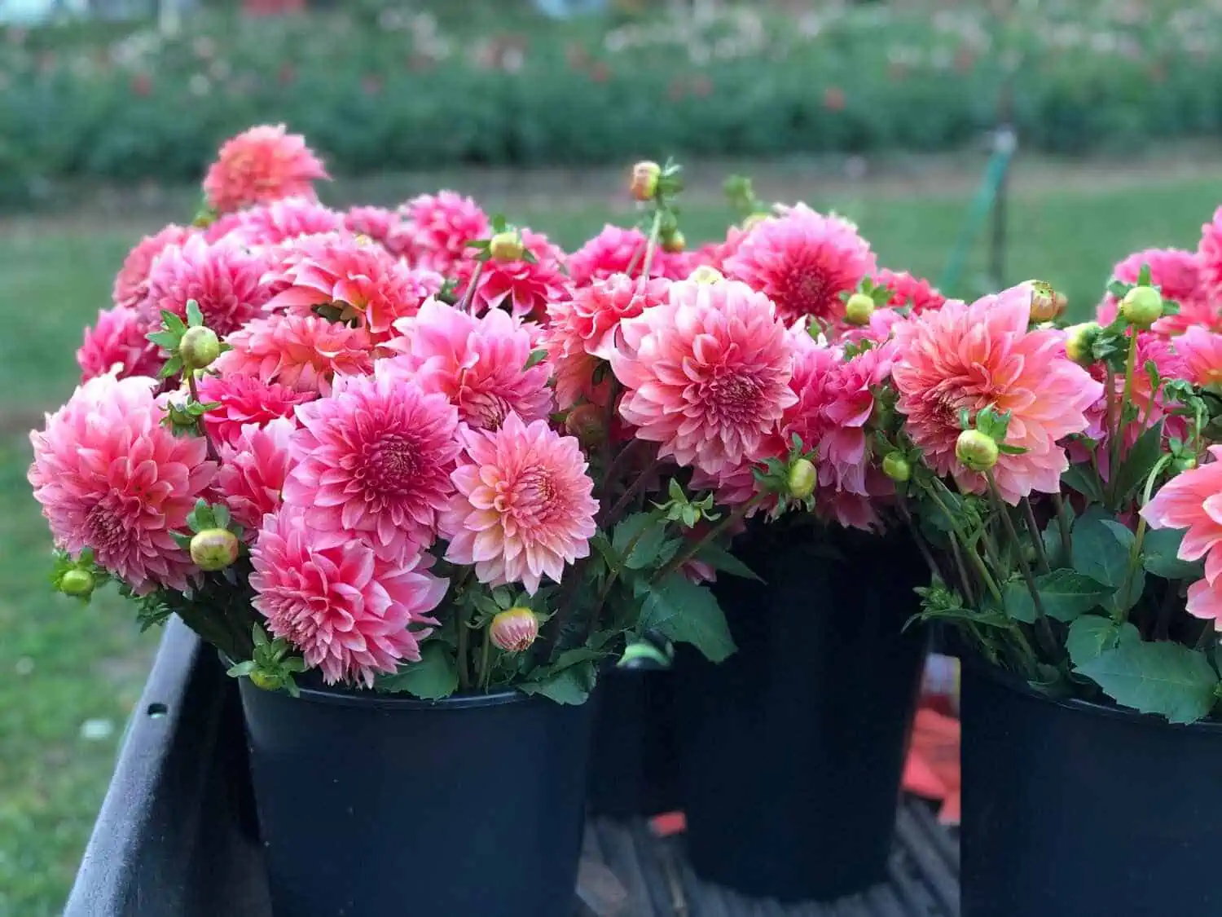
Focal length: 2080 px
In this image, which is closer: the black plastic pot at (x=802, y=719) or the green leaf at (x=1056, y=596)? The green leaf.
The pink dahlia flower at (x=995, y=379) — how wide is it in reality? 0.13m.
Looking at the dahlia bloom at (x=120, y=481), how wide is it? 0.13m.
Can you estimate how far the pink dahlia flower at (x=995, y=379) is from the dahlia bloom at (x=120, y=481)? 0.53m.
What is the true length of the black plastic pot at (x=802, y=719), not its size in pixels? 0.26m.
